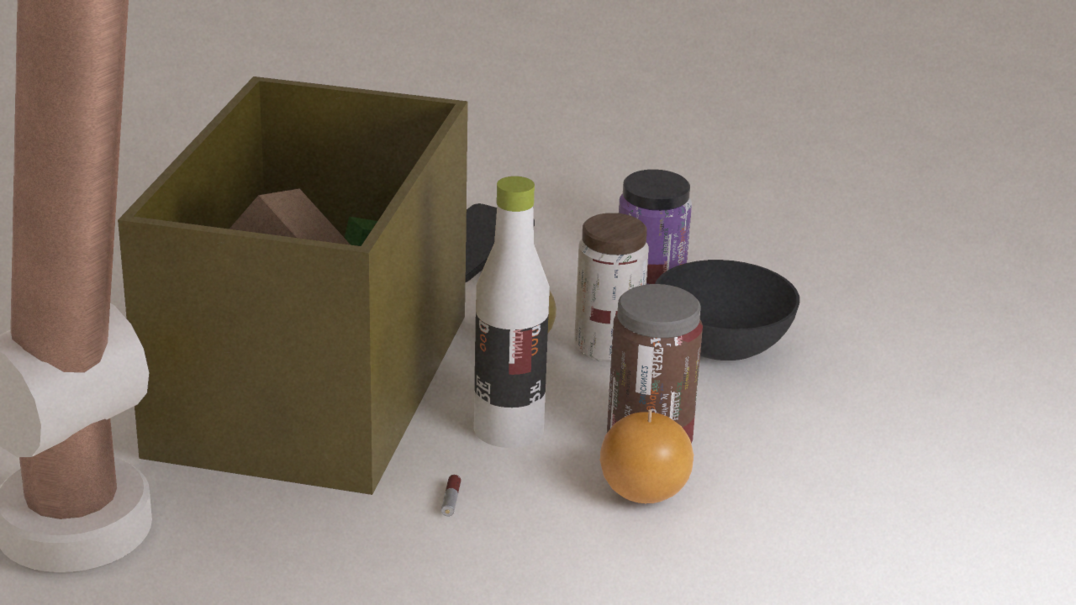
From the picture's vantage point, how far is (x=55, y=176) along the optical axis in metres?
1.22

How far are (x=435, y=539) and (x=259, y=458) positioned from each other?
0.547 ft

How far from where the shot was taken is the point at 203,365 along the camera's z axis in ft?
4.79

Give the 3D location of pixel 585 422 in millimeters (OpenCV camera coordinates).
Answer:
(41, 103, 1590)

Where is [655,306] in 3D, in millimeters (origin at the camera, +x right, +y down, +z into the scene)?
(95, 3, 1498)

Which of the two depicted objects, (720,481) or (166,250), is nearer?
(166,250)

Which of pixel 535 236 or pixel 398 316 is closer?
pixel 398 316

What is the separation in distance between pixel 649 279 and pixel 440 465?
35.7 cm

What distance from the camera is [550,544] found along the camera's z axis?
1.44m

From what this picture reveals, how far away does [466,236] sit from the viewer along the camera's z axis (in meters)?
1.87

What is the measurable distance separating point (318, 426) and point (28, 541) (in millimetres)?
238

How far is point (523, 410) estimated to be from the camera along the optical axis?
1.54m

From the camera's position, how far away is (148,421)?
1.50m

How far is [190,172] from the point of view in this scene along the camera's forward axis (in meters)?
1.52

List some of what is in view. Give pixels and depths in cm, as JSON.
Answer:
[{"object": "jar", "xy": [606, 277], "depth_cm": 163.0}]

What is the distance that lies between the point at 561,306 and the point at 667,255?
4.44 inches

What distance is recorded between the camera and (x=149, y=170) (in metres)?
2.00
